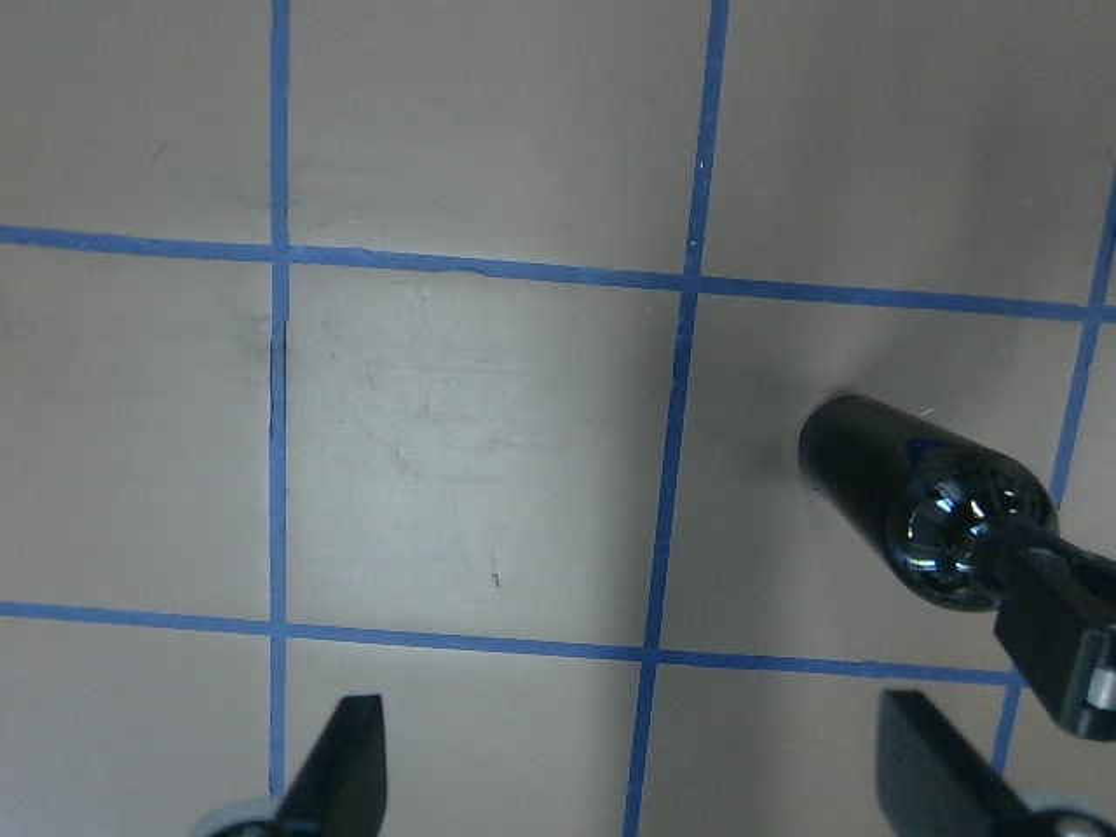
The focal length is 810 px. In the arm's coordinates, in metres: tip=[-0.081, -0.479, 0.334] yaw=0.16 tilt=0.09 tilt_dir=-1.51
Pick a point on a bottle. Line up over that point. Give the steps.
Bottle: at (925, 497)
Spot straight below the gripper: (588, 409)
Gap right in the picture ≈ 0.139 m
Gap up in the picture ≈ -0.011 m
Picture right, in the arm's axes = (cos(yaw), sin(yaw)) = (cos(0.16), sin(0.16)) = (0.987, 0.159)
Picture up, in the arm's axes = (-sin(yaw), cos(yaw)) = (-0.159, 0.987)
Move = gap right × picture right + gap up × picture up = 0.139 × (0.987, 0.159) + (-0.011) × (-0.159, 0.987) = (0.139, 0.011) m
New position = tip + move = (-0.081, -0.479) + (0.139, 0.011) = (0.058, -0.468) m
Length of the move = √(0.139² + 0.011²) = 0.139 m
Lined up to begin with (within 0.02 m)? 0.139 ≥ 0.02, so no
